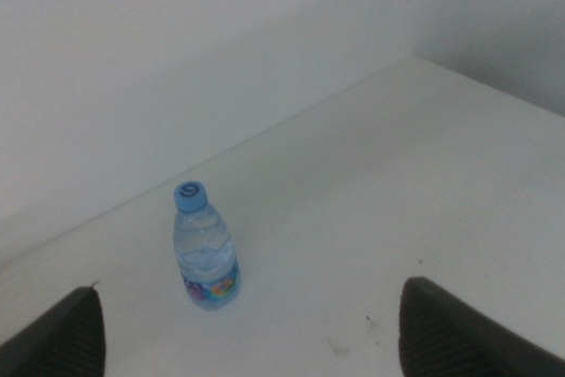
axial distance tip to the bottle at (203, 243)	33.9 cm.
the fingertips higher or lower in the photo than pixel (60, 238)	Lower.
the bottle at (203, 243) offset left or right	Left 3.6 cm.
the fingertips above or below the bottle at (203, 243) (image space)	Below.
